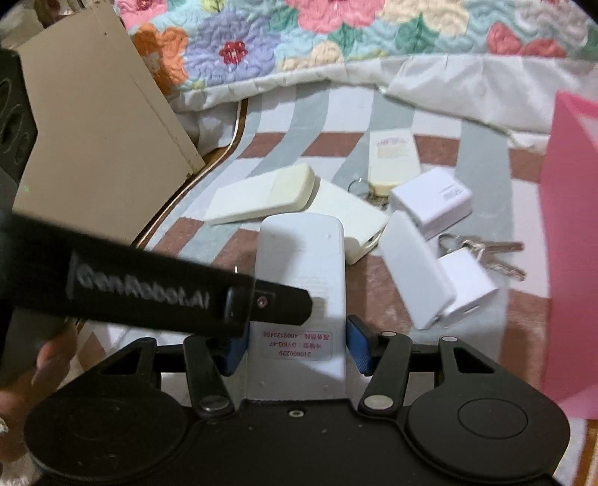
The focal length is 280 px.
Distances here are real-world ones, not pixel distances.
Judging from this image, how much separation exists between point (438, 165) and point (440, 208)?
102 millimetres

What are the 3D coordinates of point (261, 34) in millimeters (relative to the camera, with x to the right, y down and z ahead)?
(-53, -357, 336)

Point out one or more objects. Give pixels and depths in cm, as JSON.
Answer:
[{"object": "smooth white plastic remote", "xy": [301, 261], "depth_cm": 15.0}]

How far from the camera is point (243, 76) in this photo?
0.38m

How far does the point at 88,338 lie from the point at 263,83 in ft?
1.50

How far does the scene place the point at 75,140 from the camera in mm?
271

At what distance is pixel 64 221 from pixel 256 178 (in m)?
0.28

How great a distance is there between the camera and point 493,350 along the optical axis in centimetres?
13.8

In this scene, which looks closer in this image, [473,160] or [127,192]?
[473,160]

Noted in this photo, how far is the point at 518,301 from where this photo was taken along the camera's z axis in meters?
0.15

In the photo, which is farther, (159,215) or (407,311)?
(159,215)

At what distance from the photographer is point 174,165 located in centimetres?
42.5

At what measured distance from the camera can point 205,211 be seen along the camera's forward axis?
358 millimetres

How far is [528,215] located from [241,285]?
25.5 cm

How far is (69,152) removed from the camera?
0.27m

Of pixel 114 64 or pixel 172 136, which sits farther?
pixel 172 136

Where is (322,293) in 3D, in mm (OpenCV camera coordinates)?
(14, 18, 142)

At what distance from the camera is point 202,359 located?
0.08 m
